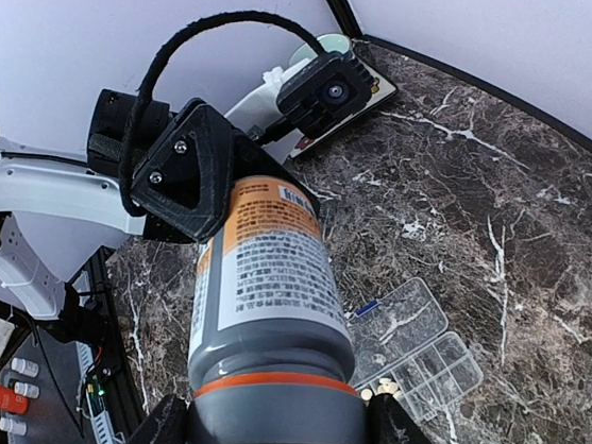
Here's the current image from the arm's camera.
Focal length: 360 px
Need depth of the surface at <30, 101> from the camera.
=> 486 millimeters.
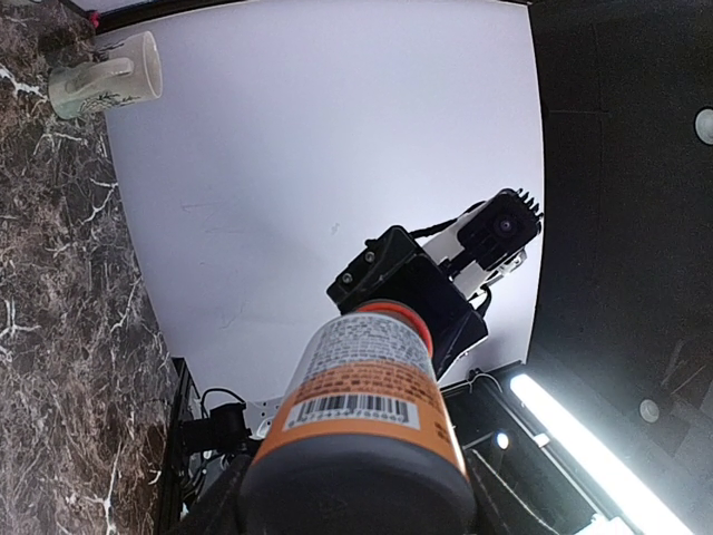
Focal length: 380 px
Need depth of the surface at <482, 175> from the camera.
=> 820 millimeters.
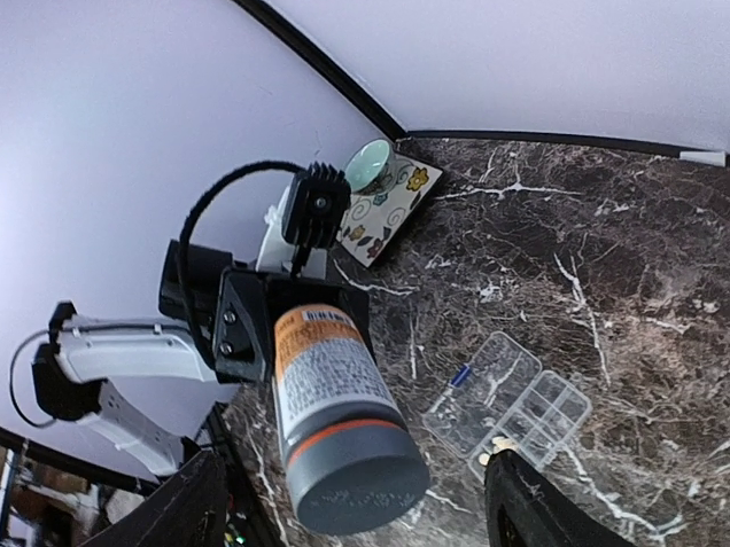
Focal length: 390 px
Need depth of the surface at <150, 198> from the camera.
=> 633 millimeters.
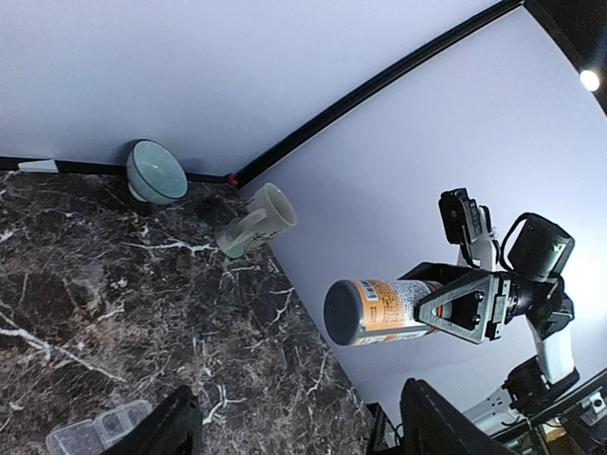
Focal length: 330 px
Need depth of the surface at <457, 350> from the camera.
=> 707 millimeters.
